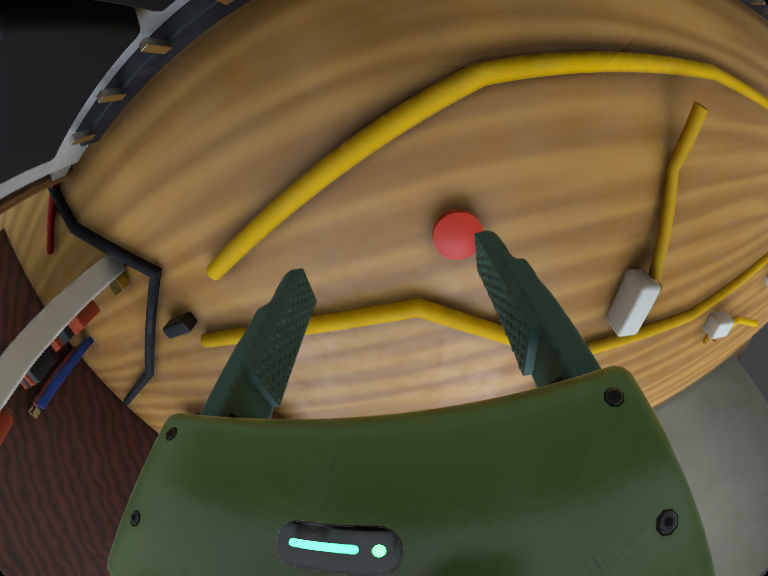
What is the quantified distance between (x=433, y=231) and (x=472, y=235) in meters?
0.030

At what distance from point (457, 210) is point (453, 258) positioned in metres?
0.038

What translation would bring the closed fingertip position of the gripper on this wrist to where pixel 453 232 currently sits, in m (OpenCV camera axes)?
(0.049, -0.030, 0.061)

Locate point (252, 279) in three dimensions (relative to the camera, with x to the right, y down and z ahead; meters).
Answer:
(-0.126, -0.008, 0.255)

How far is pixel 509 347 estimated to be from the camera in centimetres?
29.4

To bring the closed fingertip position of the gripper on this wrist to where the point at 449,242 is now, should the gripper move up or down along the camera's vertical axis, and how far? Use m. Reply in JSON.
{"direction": "up", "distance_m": 0.023}

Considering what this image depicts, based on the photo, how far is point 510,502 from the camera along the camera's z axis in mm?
29

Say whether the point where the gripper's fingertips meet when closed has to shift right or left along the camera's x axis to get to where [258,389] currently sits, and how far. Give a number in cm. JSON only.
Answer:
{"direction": "left", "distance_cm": 4.8}

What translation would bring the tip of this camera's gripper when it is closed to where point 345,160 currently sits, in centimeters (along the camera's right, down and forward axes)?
(-2.9, -7.5, 3.5)

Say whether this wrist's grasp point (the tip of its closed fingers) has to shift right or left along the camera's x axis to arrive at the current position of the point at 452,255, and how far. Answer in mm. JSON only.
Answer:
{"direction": "right", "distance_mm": 50}

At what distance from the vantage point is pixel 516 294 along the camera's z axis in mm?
86

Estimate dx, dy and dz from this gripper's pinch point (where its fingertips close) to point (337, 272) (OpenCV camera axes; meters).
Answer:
(-0.044, -0.002, 0.103)

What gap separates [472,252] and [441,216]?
0.125 ft

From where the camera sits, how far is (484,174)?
0.647ft

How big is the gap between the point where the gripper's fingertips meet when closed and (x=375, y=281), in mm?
107

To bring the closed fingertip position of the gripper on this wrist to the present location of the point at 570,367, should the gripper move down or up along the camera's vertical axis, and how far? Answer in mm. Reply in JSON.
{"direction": "down", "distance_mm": 30}

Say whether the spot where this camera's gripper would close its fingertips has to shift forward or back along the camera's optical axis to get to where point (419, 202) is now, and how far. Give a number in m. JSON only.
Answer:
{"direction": "forward", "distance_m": 0.066}

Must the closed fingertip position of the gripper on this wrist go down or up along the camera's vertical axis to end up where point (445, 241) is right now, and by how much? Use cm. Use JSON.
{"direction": "up", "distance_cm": 2.4}

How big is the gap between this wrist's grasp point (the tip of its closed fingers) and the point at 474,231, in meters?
0.094

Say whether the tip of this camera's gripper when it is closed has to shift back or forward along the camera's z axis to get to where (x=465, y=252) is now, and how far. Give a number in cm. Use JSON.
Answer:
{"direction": "forward", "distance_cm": 7.1}
